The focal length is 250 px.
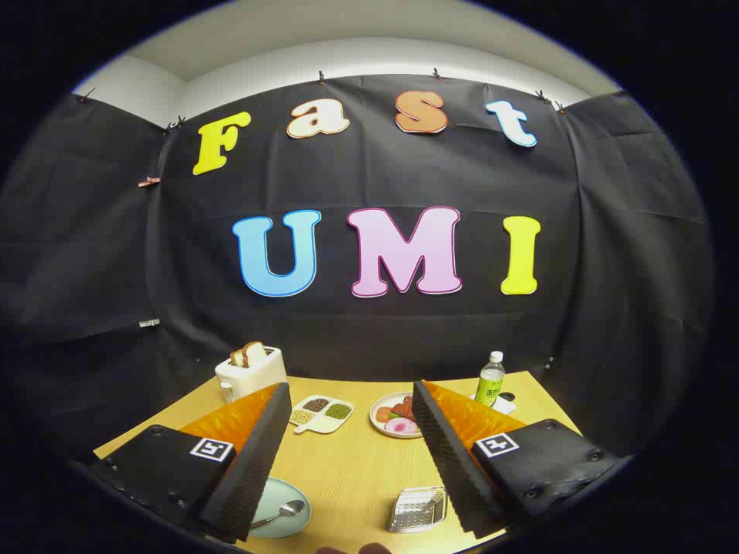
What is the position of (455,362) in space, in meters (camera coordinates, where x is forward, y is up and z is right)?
(0.815, -0.345, 0.310)

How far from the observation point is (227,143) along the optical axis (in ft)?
2.626

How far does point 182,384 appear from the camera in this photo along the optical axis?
0.845 metres

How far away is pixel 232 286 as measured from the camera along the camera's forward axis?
0.840 meters

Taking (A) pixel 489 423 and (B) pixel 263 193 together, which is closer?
(A) pixel 489 423

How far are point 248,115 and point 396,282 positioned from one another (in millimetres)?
1036

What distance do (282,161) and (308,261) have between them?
44.5cm

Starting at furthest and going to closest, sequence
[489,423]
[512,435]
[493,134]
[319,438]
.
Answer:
1. [493,134]
2. [319,438]
3. [489,423]
4. [512,435]

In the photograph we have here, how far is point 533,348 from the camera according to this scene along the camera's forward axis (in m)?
0.806

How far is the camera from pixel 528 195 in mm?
760

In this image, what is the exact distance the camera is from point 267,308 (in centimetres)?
83.8

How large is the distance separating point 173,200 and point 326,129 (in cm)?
74.9

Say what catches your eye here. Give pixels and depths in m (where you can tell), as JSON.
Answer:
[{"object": "spoon", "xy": [284, 510]}, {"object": "toaster", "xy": [250, 371], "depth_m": 0.574}, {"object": "food plate", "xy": [396, 415], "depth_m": 0.559}, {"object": "bottle", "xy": [490, 379], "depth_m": 0.491}, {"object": "table", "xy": [346, 469], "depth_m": 0.369}, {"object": "wire cutlery holder", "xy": [417, 510]}]

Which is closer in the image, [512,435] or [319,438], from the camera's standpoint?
[512,435]

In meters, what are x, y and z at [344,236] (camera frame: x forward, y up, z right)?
(0.799, 0.150, -0.079)

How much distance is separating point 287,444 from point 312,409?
15.6 cm

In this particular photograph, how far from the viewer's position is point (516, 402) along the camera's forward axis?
0.540 meters

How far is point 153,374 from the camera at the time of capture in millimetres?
720
